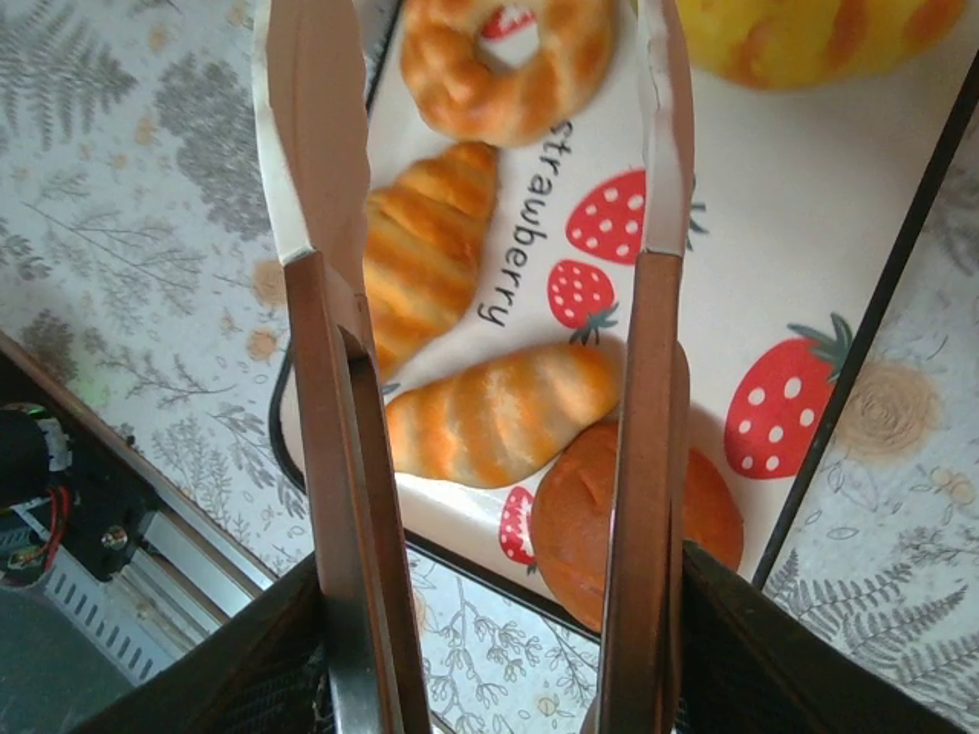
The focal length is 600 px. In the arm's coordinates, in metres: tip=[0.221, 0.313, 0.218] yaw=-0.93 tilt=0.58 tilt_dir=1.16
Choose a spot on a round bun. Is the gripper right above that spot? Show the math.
Round bun: at (719, 528)
Where the gripper would land: (619, 456)
Offset right in the picture ≈ 0.040 m
Offset up in the picture ≈ -0.028 m
Picture right, in the arm's axes = (cos(yaw), sin(yaw)) = (cos(-0.93), sin(-0.93)) = (0.598, -0.802)
Picture up, in the arm's axes = (-sin(yaw), cos(yaw)) = (0.802, 0.598)
Move = offset right * picture right + offset up * picture up = 0.040 * (0.598, -0.802) + (-0.028) * (0.802, 0.598) = (0.001, -0.049) m
Target = tip + move = (0.221, 0.313) + (0.001, -0.049) = (0.222, 0.264) m
Distance to move = sqrt(0.001^2 + (-0.049)^2) = 0.049 m
Lined up (within 0.02 m)? 0.049 >= 0.02, so no
